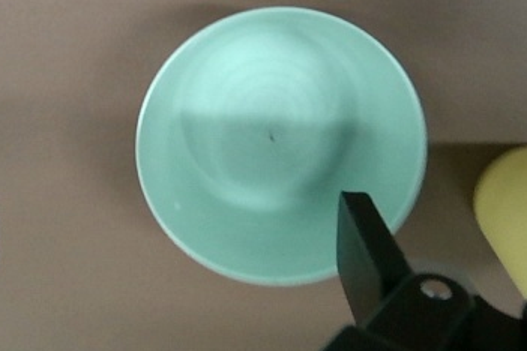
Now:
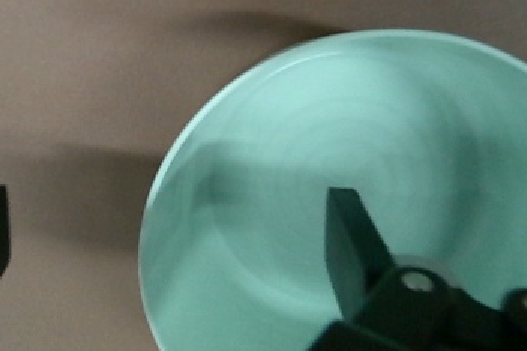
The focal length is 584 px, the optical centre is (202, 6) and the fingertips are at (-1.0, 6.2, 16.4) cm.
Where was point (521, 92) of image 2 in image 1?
[372, 55]
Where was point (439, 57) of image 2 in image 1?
[322, 29]
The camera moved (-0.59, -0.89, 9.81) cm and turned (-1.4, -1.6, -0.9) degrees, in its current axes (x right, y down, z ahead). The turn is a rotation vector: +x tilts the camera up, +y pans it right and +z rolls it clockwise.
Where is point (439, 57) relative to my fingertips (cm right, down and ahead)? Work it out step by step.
Same point in image 1: (322, 29)
Lens distortion: small
Without the rotation = (322, 29) rotated by (1.4, 1.6, 0.9) degrees = (339, 17)
Shift in x = 339 − 439 = -100 px
Pixels from centre = 339 − 202 = 137 px
Depth = (focal length × move right − pixels from centre × move ahead) / shift = (584 × (-0.59) − 137 × 9.81) / (-100) = (-344.56 − 1343.97) / (-100) = -1688.53 / (-100) = 16.9 cm
Right of the camera = (x − centre x) × depth / focal length = (439 − 202) × 16.9 / 584 = 6.9 cm
Down from the camera = (y − centre y) × depth / focal length = (57 − 6) × 16.9 / 584 = 1.5 cm
From the fingertips = (right, down, depth) − fingertips = (6.9, 1.5, 16.9) − (-1.0, 6.2, 16.4) = (7.9, -4.7, 0.5) cm
Between the fingers? no
